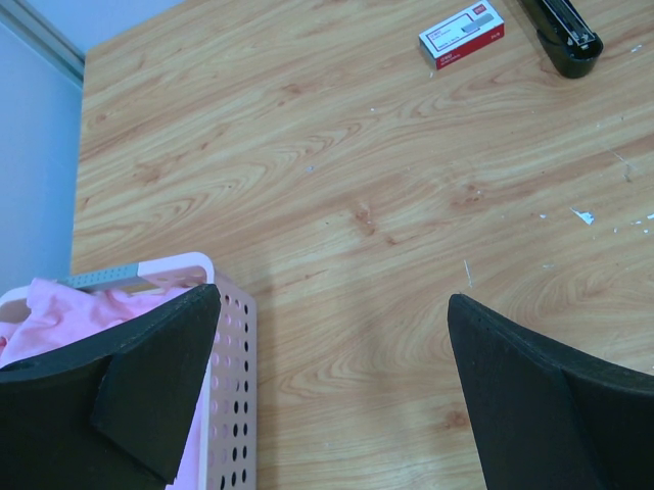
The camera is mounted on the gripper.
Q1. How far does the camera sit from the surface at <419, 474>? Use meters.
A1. That's 0.266 m.

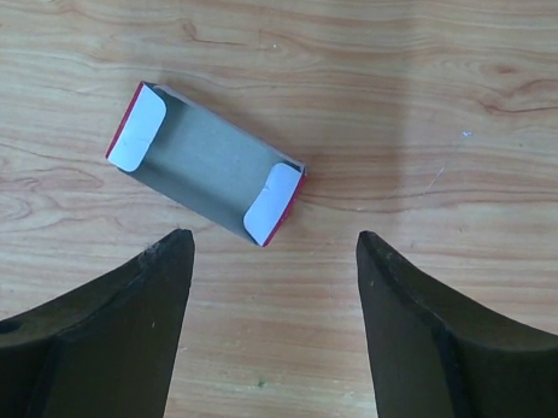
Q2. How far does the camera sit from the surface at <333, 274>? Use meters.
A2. That's 0.211 m.

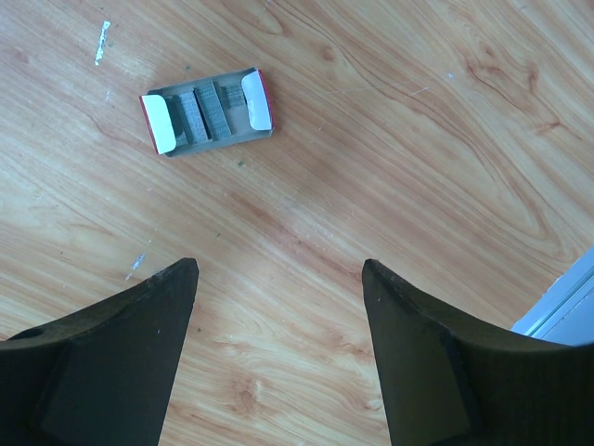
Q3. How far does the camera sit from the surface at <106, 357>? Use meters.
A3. That's 0.078 m.

